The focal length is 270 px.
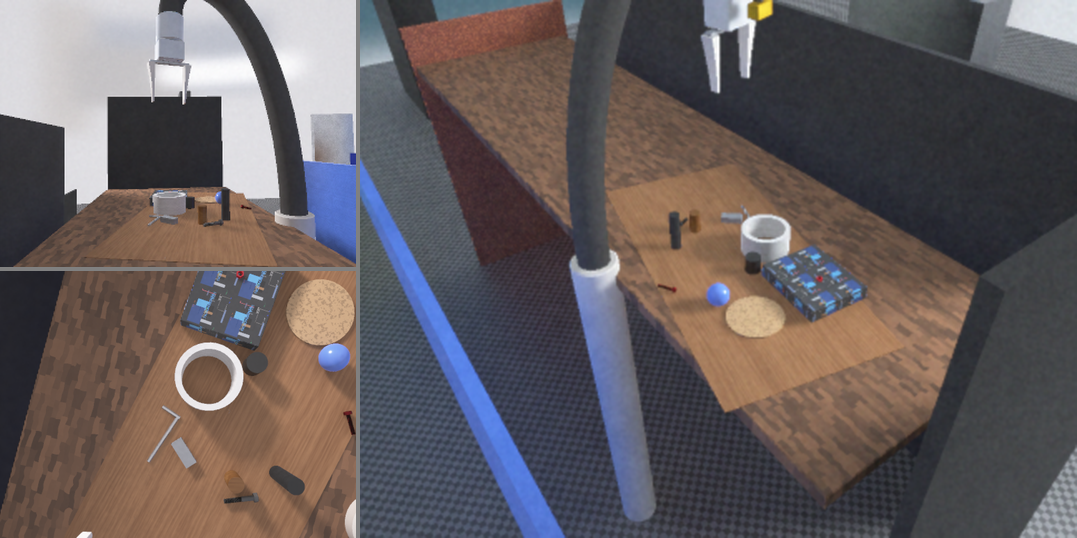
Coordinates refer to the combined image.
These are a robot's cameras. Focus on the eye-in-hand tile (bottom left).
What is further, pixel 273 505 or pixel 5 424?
pixel 5 424

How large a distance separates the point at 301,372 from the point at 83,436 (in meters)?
0.35

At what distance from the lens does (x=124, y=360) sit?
425 mm

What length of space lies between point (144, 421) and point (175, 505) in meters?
0.14

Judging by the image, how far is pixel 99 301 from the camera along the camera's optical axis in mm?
429

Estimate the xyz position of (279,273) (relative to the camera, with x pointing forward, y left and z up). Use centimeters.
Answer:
(39.0, -14.7, 18.9)

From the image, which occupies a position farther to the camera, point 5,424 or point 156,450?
point 5,424

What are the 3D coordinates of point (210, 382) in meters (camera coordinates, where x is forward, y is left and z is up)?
(0.417, -0.051, 0.034)

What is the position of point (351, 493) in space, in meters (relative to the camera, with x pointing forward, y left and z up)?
(0.405, -0.260, -0.134)

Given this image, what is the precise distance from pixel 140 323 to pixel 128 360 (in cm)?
6.1

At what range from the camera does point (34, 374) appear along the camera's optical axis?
28.99 inches

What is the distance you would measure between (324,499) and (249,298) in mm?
319

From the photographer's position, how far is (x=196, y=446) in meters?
0.41

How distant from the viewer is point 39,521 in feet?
1.39

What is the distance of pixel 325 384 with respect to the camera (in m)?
0.41

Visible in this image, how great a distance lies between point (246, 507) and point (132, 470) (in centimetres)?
18.3

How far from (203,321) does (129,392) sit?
15.6 centimetres

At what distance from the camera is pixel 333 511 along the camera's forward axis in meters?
0.41

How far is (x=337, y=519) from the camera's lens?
40.5 cm

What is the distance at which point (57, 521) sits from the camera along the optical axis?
0.42 meters
